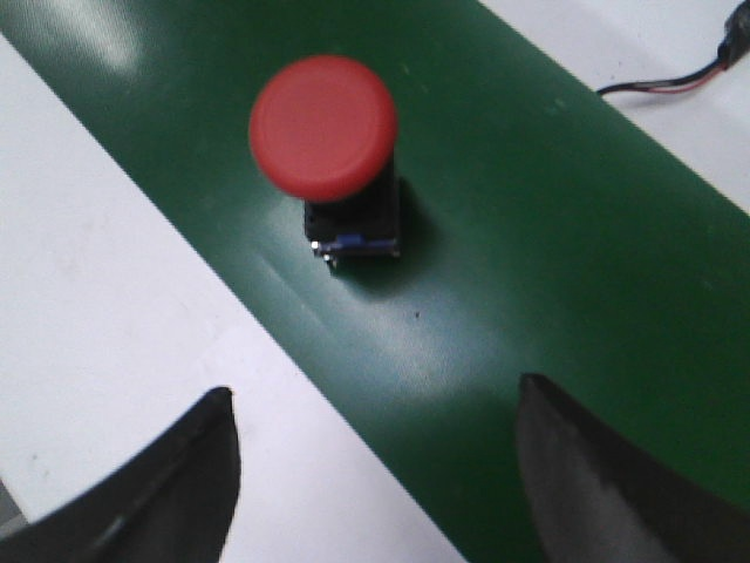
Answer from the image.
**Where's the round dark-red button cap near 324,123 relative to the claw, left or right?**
left

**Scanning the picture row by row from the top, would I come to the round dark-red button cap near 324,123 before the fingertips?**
yes

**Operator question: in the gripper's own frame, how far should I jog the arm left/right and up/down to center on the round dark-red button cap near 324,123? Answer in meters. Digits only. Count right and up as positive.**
-0.015, 0.054

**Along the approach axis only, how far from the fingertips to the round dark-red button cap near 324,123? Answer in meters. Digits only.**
0.045

